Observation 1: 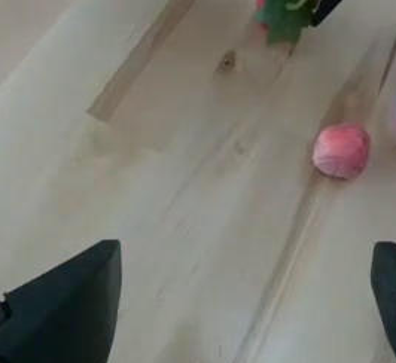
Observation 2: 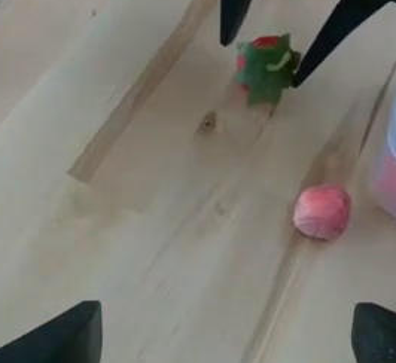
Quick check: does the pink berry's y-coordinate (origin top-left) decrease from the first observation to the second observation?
No.
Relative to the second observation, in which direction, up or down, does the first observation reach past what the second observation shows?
Down.
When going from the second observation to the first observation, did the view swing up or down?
Down.
